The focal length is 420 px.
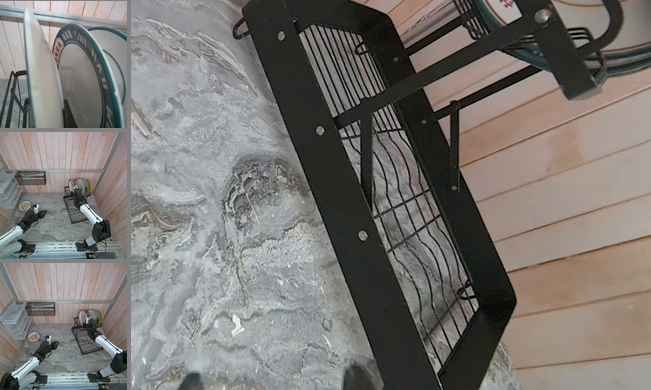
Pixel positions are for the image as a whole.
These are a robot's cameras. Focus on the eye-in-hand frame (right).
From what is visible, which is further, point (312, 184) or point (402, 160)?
point (402, 160)

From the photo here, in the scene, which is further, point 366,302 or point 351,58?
point 351,58

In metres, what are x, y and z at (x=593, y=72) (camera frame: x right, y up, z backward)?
(0.125, 0.076, -0.313)

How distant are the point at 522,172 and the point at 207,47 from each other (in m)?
0.589

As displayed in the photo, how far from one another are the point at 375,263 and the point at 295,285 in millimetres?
72

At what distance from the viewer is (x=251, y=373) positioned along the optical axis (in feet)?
0.998

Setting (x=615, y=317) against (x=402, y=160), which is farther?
(x=615, y=317)

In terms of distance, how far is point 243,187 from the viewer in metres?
0.353

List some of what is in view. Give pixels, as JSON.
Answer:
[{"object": "black wire dish rack", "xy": [375, 181]}]

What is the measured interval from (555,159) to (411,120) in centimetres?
27.5

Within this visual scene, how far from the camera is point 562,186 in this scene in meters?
0.779

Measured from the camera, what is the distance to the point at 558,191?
0.781 meters

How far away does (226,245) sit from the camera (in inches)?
12.47

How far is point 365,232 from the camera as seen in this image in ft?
1.239

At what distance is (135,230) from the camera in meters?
0.253

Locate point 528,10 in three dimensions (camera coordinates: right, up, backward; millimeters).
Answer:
(88, 117, -309)

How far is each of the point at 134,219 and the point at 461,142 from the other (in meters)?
0.671

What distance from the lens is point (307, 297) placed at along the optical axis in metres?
0.381
